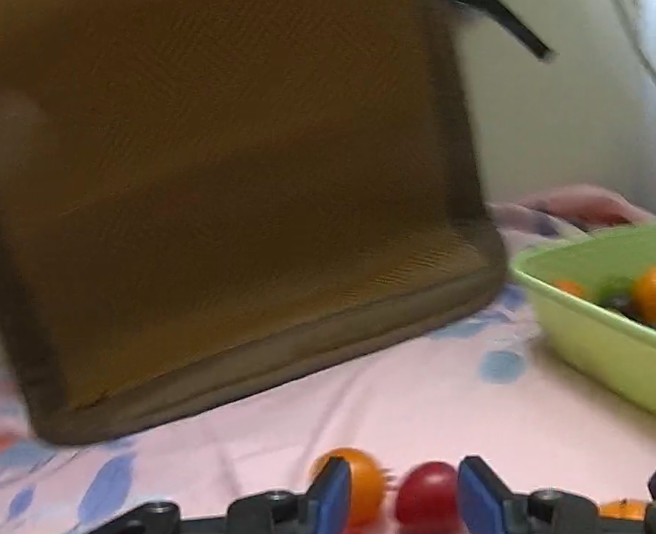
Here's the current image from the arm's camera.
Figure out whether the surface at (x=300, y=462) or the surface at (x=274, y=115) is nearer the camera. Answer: the surface at (x=300, y=462)
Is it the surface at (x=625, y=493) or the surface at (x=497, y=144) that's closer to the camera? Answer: the surface at (x=625, y=493)
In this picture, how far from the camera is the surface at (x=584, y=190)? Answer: 46.8 cm
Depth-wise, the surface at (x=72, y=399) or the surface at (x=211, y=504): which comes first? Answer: the surface at (x=211, y=504)
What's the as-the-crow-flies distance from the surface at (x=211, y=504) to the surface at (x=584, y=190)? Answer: 42.5 cm
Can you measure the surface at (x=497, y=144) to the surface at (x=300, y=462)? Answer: 33.6 cm
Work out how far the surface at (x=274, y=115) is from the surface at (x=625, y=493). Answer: 30.3 cm
